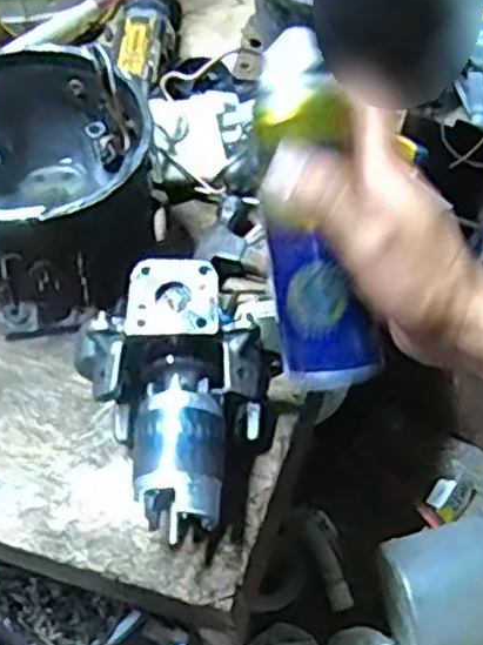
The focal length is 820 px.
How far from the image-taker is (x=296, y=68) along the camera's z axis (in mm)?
395

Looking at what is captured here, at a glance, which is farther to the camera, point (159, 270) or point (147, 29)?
point (147, 29)

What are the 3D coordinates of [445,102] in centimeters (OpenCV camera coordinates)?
(24.9, -26.5, 99.7)

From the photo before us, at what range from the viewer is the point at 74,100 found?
2.328ft

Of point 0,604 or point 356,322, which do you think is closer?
point 356,322

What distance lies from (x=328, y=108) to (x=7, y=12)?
0.568 metres

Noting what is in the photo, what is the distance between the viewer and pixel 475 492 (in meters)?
0.887

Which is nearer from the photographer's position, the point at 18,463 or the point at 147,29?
the point at 18,463

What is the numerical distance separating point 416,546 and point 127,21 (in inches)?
22.48

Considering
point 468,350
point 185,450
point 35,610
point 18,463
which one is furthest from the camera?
point 35,610

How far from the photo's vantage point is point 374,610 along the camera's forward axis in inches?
32.40

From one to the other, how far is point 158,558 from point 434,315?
289mm

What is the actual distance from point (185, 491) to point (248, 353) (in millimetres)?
96

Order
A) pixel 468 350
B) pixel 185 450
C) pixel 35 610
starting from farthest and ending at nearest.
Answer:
1. pixel 35 610
2. pixel 185 450
3. pixel 468 350

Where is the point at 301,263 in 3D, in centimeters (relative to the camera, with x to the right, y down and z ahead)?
(3.0, -2.8, 40.0)

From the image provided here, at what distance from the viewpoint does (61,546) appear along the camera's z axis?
22.08 inches

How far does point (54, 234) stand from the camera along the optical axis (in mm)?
627

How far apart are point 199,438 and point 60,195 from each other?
0.305 m

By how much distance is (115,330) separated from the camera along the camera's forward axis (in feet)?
1.728

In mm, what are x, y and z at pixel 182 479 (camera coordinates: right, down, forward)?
(-36, 99, 509)

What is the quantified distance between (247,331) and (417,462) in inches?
19.79

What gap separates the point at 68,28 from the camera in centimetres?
78.6

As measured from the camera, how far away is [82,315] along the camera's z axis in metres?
0.660
